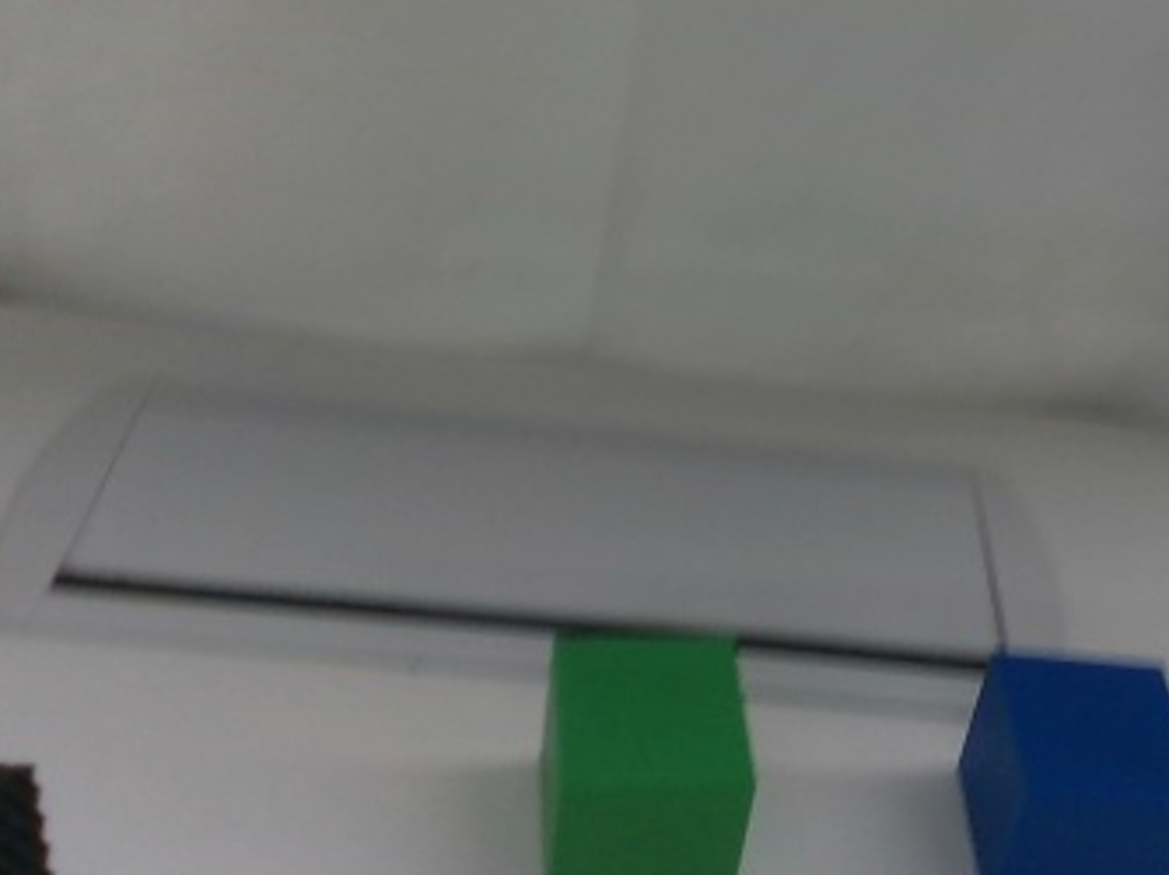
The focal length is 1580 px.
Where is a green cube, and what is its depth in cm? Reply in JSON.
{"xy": [645, 750], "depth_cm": 37.9}
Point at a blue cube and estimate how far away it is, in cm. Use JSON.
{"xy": [1079, 782], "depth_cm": 39.2}
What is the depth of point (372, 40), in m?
0.539
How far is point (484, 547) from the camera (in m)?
0.513
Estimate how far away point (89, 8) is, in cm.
53.5
